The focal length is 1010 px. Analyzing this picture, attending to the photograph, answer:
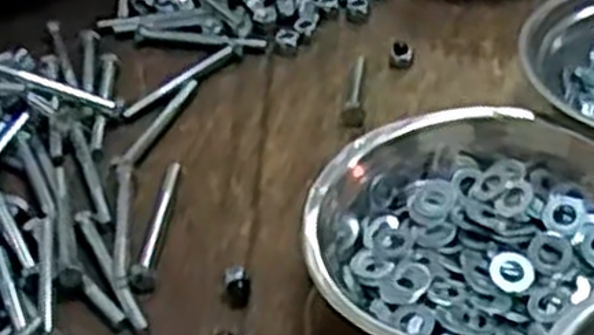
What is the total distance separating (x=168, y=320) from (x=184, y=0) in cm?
35.4

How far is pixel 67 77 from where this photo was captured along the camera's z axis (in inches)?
30.99

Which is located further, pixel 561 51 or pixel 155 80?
pixel 155 80

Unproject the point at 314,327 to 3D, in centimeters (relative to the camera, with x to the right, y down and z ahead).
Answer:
(1.0, 8.8, 56.1)

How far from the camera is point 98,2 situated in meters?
0.88

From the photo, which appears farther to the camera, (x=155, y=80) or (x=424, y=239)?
(x=155, y=80)

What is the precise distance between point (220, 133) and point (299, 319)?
7.71 inches

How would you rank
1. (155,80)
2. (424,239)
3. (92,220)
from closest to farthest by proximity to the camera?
(424,239), (92,220), (155,80)

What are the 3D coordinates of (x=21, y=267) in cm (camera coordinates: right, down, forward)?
(-16.1, 5.8, 61.0)

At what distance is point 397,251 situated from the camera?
553 millimetres

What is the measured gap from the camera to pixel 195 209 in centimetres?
65.3

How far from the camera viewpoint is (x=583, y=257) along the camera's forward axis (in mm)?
536

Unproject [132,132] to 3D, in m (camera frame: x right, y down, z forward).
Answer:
(-0.115, -0.025, 0.724)

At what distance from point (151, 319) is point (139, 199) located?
103 mm

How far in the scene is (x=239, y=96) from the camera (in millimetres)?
755

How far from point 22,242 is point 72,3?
30.8 centimetres

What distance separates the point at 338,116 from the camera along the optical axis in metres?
0.71

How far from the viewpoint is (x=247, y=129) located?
72.3 centimetres

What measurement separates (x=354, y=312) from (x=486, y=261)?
8.8 centimetres

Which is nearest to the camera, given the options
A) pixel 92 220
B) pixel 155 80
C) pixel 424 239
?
pixel 424 239

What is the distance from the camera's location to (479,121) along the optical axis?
573 millimetres

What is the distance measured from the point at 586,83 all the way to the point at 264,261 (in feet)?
0.83
